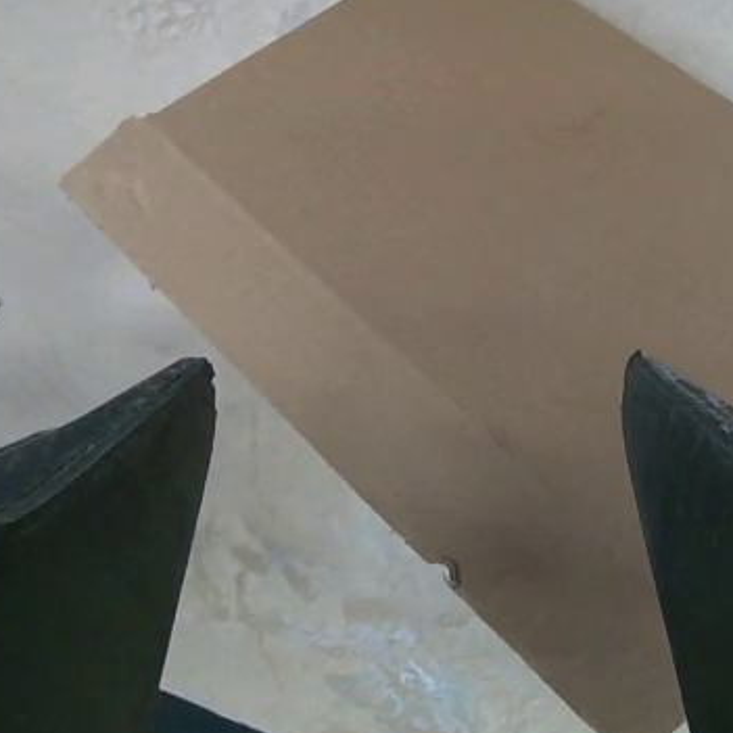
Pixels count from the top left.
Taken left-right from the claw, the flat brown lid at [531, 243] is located thirty millimetres to the right.
